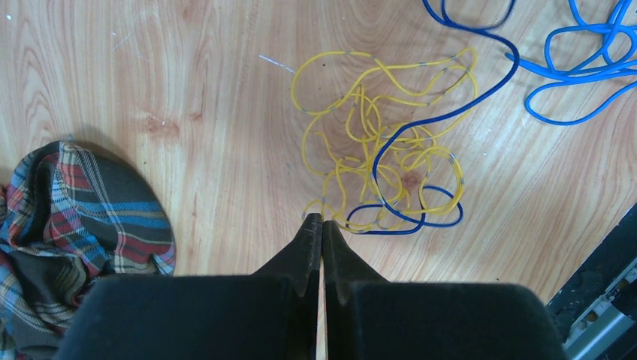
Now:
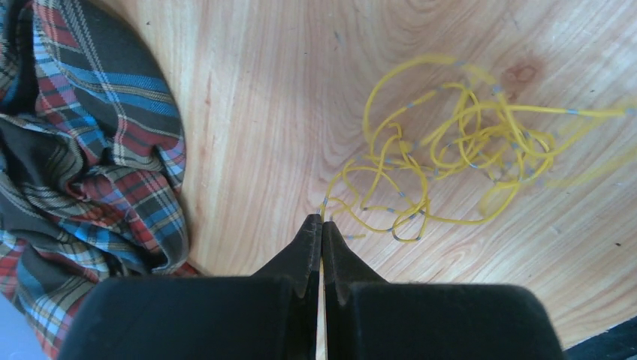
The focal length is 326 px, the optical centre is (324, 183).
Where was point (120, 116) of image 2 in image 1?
[120, 233]
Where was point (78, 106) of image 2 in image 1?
[82, 229]
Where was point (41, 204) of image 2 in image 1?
[52, 319]
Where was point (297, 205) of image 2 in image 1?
hidden
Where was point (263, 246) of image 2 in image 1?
hidden
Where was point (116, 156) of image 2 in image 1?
[117, 266]
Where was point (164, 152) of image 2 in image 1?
[158, 256]
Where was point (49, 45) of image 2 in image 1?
[65, 189]
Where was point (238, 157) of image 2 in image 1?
[221, 252]
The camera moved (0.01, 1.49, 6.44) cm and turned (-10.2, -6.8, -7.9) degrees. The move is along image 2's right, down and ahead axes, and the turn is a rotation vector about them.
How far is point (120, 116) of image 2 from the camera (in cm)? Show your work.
Same point in image 1: (120, 233)
Lens distortion: small
Without the rotation = (120, 233) rotated by (10.2, 6.8, 7.9) degrees = (170, 149)
Shift in x = 170 - 120 = 50 px
Pixels from centre = 170 - 324 = -154 px
Depth = (focal length × move right - pixels from centre × move ahead) / shift = (326 × 0.01 - (-154) × 6.44) / 50 = (3.26 - (-991.76)) / 50 = 995.02 / 50 = 19.9 cm
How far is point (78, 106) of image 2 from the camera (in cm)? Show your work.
Same point in image 1: (82, 229)
Lens distortion: small
Without the rotation = (82, 229) rotated by (10.2, 6.8, 7.9) degrees = (138, 141)
Shift in x = 138 - 78 = 60 px
Pixels from centre = 138 - 324 = -186 px
Depth = (focal length × move right - pixels from centre × move ahead) / shift = (326 × 0.01 - (-186) × 6.44) / 60 = (3.26 - (-1197.84)) / 60 = 1201.1 / 60 = 20.0 cm
